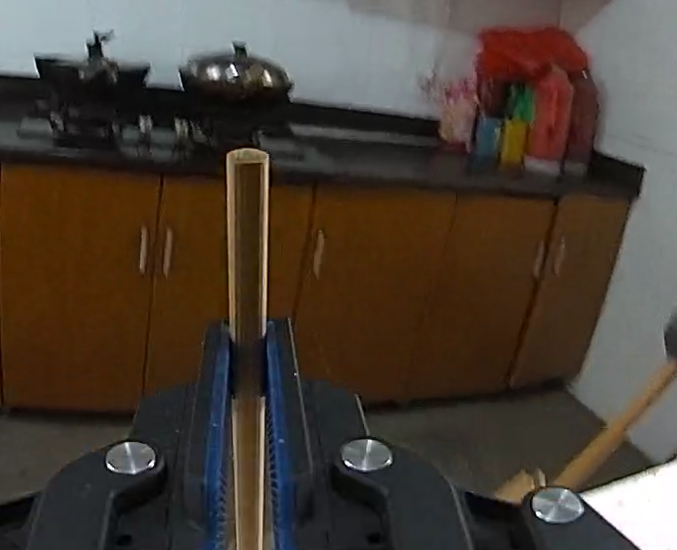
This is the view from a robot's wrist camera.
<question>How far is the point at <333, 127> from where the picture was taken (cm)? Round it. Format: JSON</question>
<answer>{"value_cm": 204}</answer>
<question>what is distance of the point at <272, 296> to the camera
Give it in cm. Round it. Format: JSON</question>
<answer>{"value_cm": 157}</answer>
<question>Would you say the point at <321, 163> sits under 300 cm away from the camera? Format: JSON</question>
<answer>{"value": true}</answer>
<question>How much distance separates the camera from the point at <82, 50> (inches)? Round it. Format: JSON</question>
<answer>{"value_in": 65}</answer>
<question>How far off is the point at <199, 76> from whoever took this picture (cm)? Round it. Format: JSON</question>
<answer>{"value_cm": 151}</answer>
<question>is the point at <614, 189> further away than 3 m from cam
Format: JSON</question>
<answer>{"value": false}</answer>
